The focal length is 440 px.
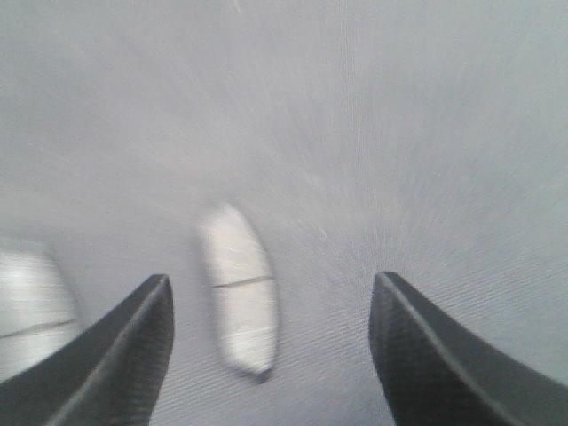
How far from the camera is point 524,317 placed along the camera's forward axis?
12.17 inches

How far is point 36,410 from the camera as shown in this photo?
0.212ft

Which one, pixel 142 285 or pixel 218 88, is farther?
pixel 218 88

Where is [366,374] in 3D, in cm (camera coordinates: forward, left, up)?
(28.8, -6.2, -11.8)

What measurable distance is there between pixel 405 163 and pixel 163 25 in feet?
0.692

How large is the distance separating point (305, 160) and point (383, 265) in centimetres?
9.3

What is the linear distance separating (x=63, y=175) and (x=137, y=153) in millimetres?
50

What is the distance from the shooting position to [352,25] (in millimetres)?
355

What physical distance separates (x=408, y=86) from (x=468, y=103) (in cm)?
4.9

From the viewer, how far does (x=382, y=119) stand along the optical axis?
33.6 cm

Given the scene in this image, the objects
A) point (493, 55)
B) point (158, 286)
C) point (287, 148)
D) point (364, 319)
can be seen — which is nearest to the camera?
point (158, 286)

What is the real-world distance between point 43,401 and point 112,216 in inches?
9.47

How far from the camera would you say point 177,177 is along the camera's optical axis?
30.7 centimetres

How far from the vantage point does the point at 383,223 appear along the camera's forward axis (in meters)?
0.315

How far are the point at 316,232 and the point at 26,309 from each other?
0.188 metres

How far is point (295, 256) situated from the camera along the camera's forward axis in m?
0.303

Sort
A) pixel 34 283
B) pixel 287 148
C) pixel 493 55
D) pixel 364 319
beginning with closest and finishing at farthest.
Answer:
pixel 34 283 → pixel 364 319 → pixel 287 148 → pixel 493 55

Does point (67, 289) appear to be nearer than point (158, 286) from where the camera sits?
No

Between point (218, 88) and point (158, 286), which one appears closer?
point (158, 286)

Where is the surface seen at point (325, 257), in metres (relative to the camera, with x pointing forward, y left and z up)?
(0.304, -0.037, -0.045)

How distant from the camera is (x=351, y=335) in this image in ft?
0.963

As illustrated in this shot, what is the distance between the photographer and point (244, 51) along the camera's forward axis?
0.338 meters

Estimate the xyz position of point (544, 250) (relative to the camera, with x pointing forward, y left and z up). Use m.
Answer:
(0.322, -0.199, -0.042)
